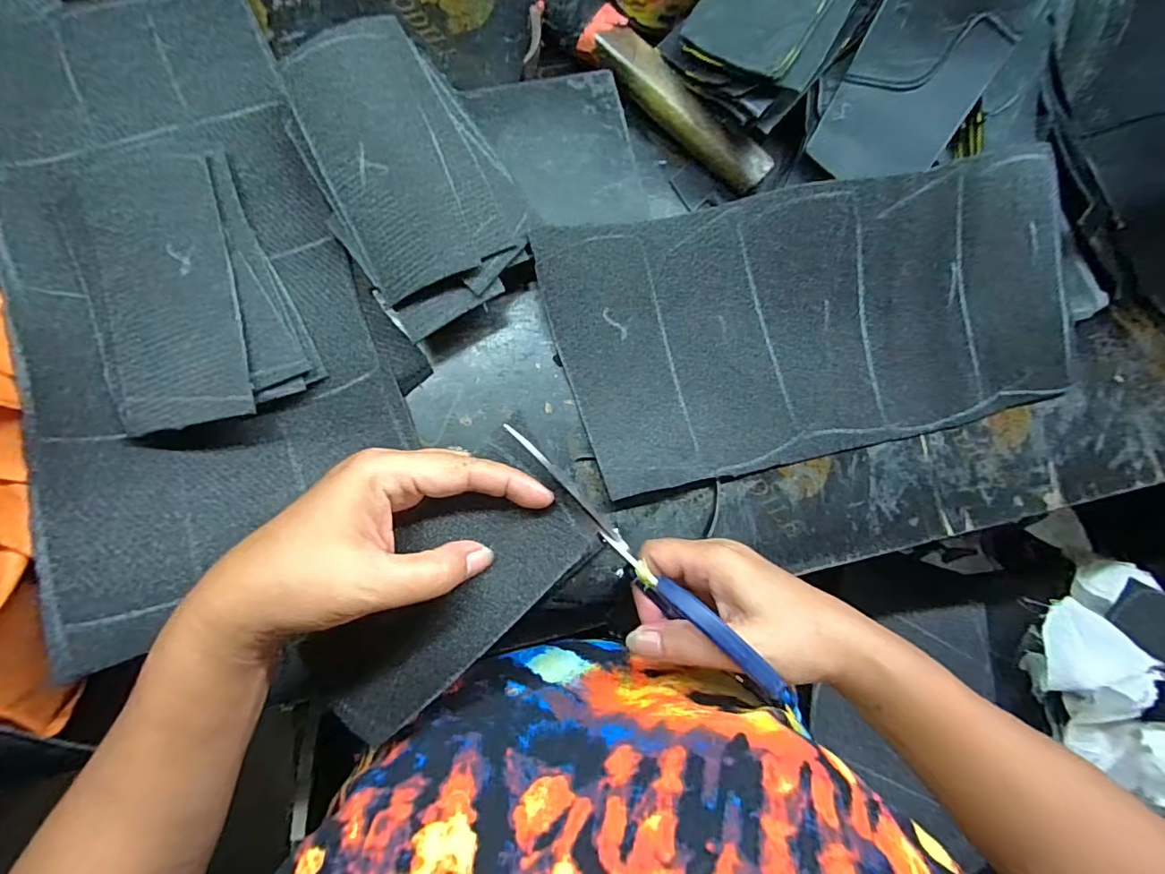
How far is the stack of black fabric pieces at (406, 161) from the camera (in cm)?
34.3
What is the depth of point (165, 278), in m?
0.315
